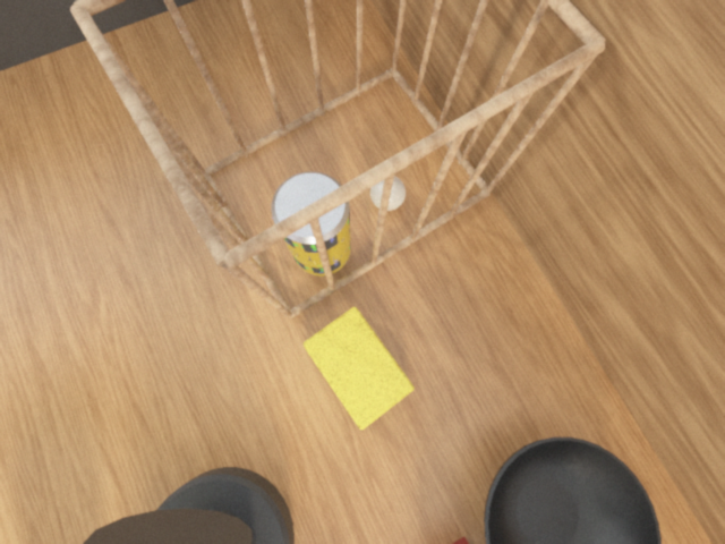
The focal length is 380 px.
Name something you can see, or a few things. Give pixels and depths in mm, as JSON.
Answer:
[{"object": "can", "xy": [331, 223], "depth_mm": 315}, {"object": "sponge", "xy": [358, 367], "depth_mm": 378}]

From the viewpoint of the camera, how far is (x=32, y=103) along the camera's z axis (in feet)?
1.558

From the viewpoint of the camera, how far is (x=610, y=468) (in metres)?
0.357

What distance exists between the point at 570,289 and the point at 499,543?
254mm

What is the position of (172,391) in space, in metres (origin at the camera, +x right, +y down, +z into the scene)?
(-0.197, 0.124, 0.397)

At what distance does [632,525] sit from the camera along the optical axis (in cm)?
35.0

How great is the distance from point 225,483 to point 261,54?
39.0 centimetres

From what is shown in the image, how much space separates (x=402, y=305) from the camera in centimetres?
42.4

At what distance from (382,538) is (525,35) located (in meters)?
0.454

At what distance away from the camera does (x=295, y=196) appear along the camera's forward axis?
32.1 centimetres

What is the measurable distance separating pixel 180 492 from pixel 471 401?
0.290m

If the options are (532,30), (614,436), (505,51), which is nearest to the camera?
(532,30)

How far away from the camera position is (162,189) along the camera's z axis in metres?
0.451

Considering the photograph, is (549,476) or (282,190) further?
(549,476)

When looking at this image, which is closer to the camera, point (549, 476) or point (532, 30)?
point (532, 30)

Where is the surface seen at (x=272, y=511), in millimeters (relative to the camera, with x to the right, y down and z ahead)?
(-80, 214, 341)

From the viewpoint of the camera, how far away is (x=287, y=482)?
0.379 meters

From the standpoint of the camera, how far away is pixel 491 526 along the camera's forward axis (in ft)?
1.150
